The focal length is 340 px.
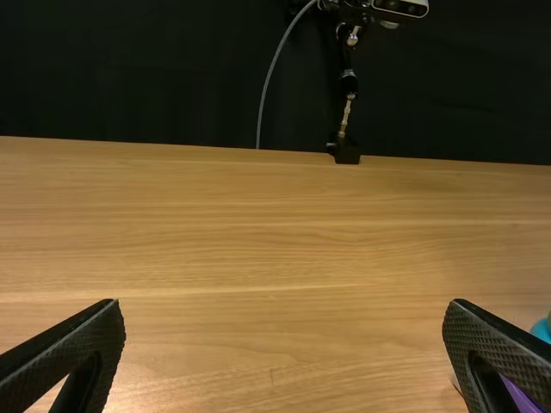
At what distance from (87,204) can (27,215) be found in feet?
0.193

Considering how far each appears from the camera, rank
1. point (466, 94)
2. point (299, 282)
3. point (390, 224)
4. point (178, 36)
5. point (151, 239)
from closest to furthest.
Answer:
point (299, 282) < point (151, 239) < point (390, 224) < point (178, 36) < point (466, 94)

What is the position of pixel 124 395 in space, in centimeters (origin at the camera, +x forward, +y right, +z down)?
(22.0, -10.2, 12.6)

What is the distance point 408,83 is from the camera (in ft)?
2.272

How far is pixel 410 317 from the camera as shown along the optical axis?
12.37 inches

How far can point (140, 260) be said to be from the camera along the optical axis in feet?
1.086

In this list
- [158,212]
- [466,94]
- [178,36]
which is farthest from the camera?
[466,94]

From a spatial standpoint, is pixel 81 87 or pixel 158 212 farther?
pixel 81 87

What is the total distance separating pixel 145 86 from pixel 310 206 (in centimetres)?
37.4

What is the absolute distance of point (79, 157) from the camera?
0.501 meters

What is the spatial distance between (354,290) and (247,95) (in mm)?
433

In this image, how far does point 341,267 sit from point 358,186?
214 millimetres

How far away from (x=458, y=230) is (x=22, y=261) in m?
0.511

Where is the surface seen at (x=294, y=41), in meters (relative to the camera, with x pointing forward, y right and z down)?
(0.595, 0.029, -0.290)

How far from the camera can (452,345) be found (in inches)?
3.07

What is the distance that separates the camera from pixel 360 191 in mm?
528

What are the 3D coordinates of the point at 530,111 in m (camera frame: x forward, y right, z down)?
(0.760, 0.576, -0.214)

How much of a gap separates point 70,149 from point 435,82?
0.697m

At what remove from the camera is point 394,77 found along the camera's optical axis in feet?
2.239

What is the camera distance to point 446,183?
1.982 feet

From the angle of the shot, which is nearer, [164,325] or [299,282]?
[164,325]

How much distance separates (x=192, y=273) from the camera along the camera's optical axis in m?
0.326

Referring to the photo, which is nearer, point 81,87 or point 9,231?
point 9,231
